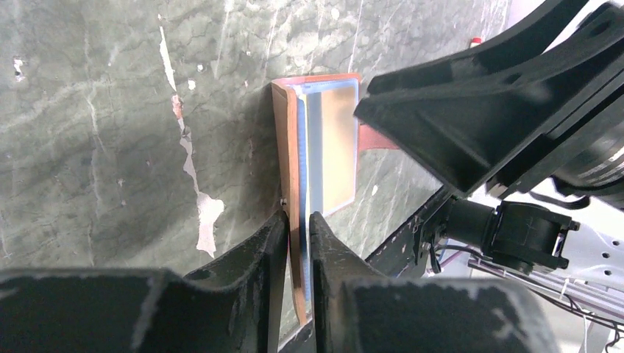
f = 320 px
If I'm looking through this camera, how far away is pixel x=452, y=176 (cm)? Number only.

18.2

How far off is pixel x=60, y=283 from whoever took this picture (cm)? Number only.

3.4

Roughly how far is pixel x=483, y=254 from pixel x=46, y=216 in the actual scene (cm)? Number only.

46.0

